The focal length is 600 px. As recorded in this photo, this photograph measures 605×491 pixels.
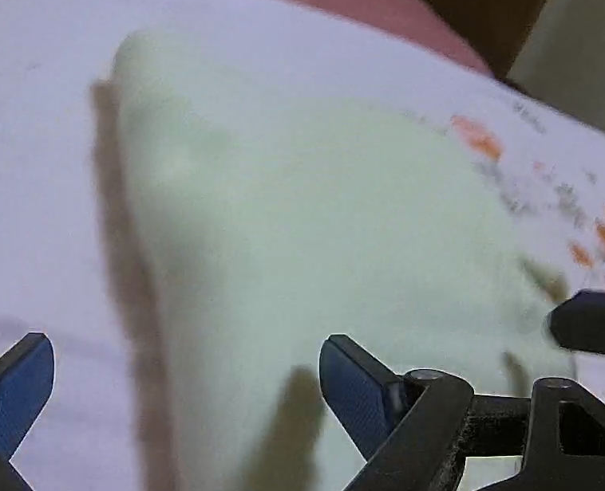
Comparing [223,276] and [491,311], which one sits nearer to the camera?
[223,276]

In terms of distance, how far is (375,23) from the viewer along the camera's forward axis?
59.52 inches

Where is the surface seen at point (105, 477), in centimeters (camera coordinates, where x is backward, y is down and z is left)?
(-13.4, 5.9, 4.7)

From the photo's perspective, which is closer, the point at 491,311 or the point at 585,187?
the point at 491,311

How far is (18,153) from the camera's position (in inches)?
7.87

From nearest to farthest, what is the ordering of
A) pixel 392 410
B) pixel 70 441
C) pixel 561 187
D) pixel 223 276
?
pixel 392 410 < pixel 70 441 < pixel 223 276 < pixel 561 187

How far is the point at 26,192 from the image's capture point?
18.9cm

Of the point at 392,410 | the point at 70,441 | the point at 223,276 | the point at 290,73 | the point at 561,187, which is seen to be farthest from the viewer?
the point at 561,187

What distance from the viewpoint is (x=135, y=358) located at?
0.165m

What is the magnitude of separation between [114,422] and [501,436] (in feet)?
0.327

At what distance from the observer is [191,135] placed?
20.9 cm

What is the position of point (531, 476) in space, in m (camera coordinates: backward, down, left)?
(-0.073, 0.031, -0.032)

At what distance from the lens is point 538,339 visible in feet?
0.704

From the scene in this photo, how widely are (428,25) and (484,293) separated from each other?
172.6cm

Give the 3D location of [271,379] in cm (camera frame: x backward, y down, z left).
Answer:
(-14.6, 3.3, 0.7)

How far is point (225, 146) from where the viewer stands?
0.671ft

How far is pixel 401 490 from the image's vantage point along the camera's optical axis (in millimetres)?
74

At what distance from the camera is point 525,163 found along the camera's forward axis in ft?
1.373

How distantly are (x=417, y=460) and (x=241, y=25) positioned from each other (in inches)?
13.81

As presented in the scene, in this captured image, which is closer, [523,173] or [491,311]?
[491,311]

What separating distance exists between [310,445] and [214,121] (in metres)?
0.125

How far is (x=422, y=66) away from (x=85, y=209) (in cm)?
35.9

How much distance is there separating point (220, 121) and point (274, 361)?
0.335 ft
